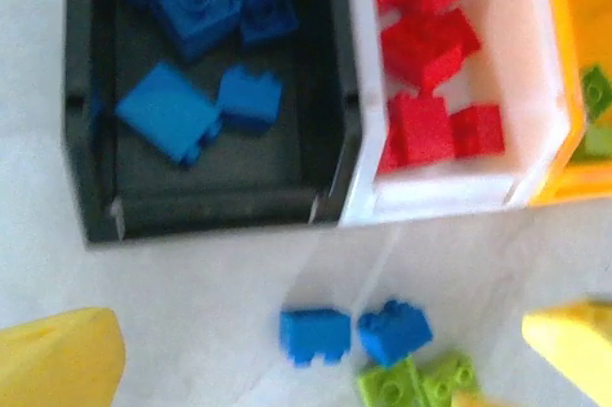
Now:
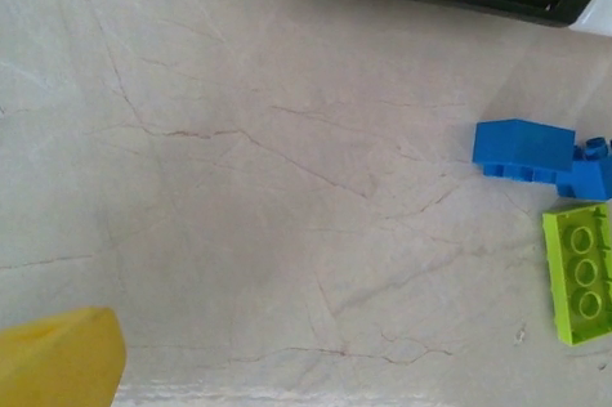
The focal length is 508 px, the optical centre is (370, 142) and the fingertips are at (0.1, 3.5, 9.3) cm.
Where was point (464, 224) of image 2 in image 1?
[278, 402]
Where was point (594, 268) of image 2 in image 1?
out of view
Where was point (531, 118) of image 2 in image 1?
[330, 296]
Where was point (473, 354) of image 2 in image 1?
out of view
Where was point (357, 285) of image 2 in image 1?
out of view
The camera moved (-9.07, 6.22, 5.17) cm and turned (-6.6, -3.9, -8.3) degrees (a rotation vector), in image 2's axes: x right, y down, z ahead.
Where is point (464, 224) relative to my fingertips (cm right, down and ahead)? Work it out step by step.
In image 1: (278, 402)
Lens distortion: small
Without the rotation = (278, 402) rotated by (6.6, 3.9, 8.3) degrees = (287, 317)
Parallax in x = 287 − 464 = -177 px
Pixels from centre = 287 − 370 = -83 px
Depth = (focal length × move right − pixels from centre × move ahead) ÷ parallax = (508 × (-9.07) − (-83) × 5.17) ÷ (-177) = (-4607.56 − (-429.11)) ÷ (-177) = -4178.45 ÷ (-177) = 23.6 cm
Right of the camera = (x − centre x) × depth ÷ focal length = (464 − 370) × 23.6 ÷ 508 = 4.4 cm
Down from the camera = (y − centre y) × depth ÷ focal length = (224 − 142) × 23.6 ÷ 508 = 3.8 cm
Offset = (right, down, depth) − fingertips = (4.4, 3.8, 23.6) − (0.1, 3.5, 9.3) = (4.3, 0.3, 14.3) cm
Is that point where the fingertips would close? no
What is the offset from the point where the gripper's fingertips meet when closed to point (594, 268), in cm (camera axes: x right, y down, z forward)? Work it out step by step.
In image 1: out of view, so can't triangulate
Depth ≈ 24.3 cm
Right of the camera = (x − centre x) × depth ÷ focal length = (594 − 370) × 24.3 ÷ 508 = 10.7 cm
Down from the camera = (y − centre y) × depth ÷ focal length = (268 − 142) × 24.3 ÷ 508 = 6.0 cm
Offset = (right, down, depth) − fingertips = (10.7, 6.0, 24.3) − (0.1, 3.5, 9.3) = (10.6, 2.5, 15.0) cm
Is that point where the fingertips would close? no
